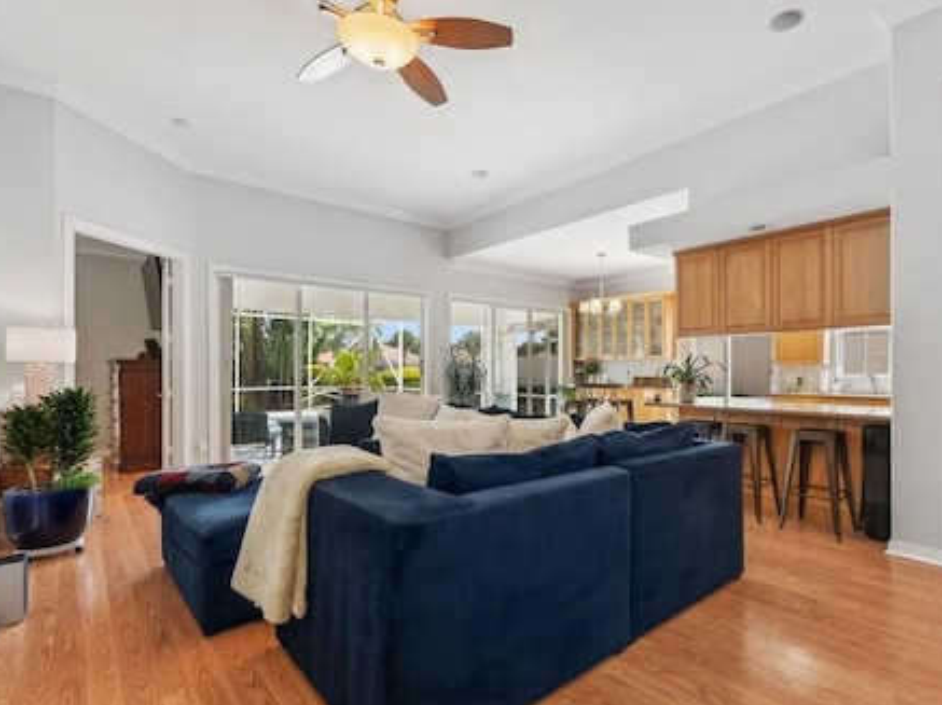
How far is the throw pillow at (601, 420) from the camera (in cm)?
286.9
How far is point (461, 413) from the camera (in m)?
4.287
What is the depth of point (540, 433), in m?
2.504
